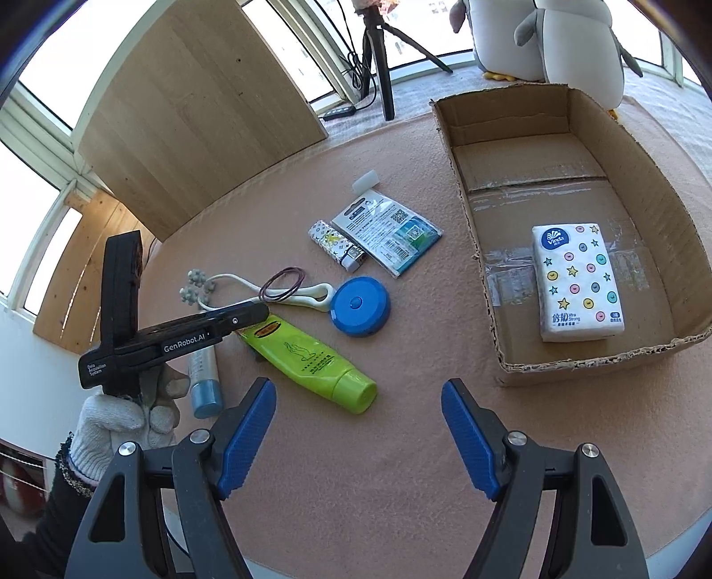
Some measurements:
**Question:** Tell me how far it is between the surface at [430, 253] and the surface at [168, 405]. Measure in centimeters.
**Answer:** about 24.9 centimeters

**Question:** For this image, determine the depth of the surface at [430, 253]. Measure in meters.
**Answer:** about 0.218 meters

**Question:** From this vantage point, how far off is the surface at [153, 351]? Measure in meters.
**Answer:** about 0.144 meters

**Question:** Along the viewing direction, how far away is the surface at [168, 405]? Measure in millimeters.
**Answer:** about 172 millimeters

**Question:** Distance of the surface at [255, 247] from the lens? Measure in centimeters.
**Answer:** about 34.2 centimeters

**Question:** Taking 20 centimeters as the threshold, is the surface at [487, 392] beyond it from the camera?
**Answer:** no

